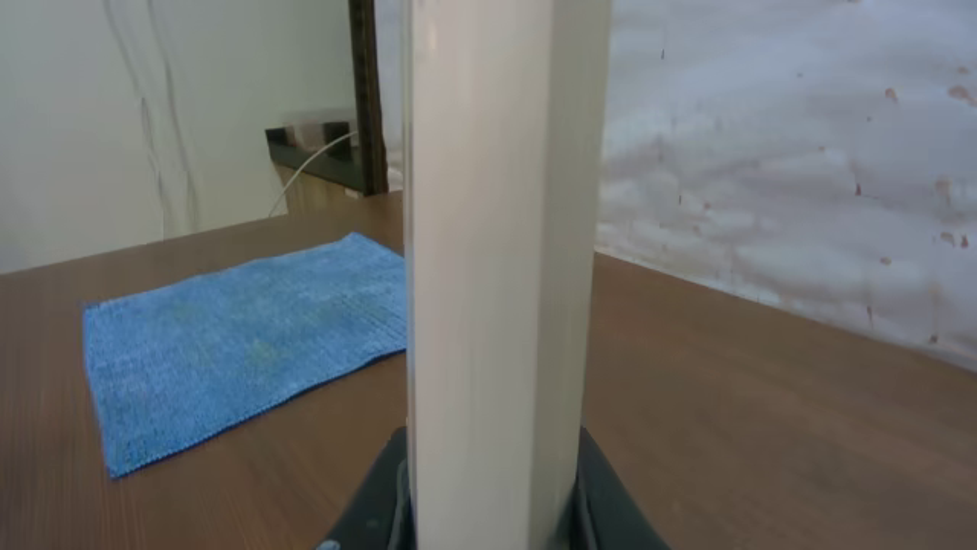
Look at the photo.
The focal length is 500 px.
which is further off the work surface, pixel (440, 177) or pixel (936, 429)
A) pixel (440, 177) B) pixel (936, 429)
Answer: A) pixel (440, 177)
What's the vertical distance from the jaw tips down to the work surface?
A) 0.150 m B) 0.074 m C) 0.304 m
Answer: A) 0.150 m
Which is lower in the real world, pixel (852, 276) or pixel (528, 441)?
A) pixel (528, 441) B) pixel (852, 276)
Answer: B) pixel (852, 276)
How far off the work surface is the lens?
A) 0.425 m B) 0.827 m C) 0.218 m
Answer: C) 0.218 m
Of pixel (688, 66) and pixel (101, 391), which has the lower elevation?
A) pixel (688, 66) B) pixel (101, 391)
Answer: B) pixel (101, 391)
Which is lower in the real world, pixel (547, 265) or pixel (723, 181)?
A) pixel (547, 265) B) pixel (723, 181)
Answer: B) pixel (723, 181)
